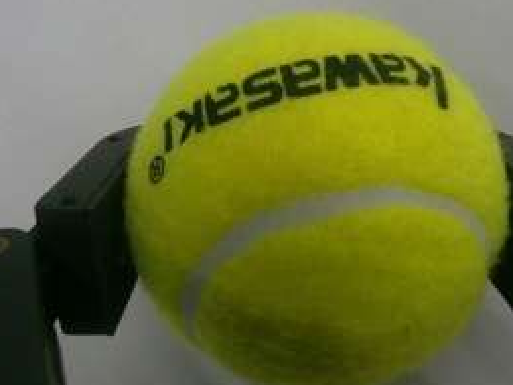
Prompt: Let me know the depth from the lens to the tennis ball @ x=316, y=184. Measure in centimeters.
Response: Somewhere near 5.5 centimeters.

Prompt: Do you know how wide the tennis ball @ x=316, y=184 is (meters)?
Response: Around 0.058 meters across.

